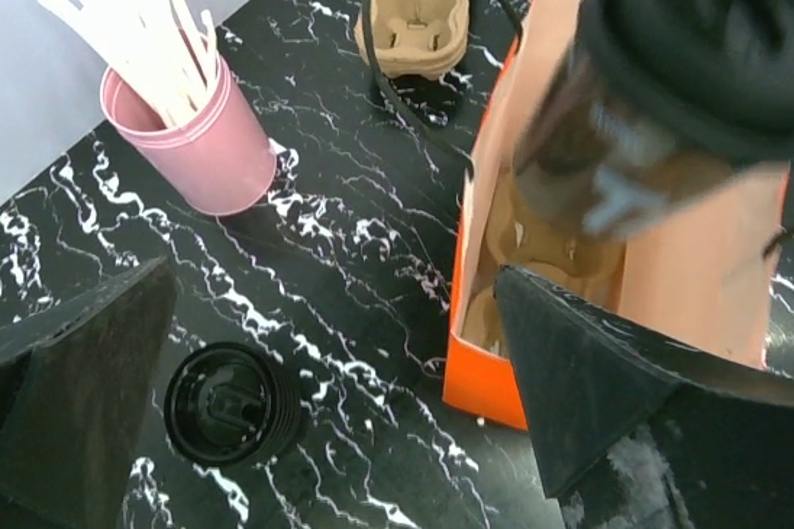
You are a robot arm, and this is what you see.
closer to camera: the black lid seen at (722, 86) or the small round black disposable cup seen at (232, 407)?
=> black lid
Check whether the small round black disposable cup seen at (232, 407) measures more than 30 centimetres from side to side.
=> No
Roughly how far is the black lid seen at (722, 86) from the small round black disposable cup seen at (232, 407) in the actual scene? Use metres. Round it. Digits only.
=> 0.38
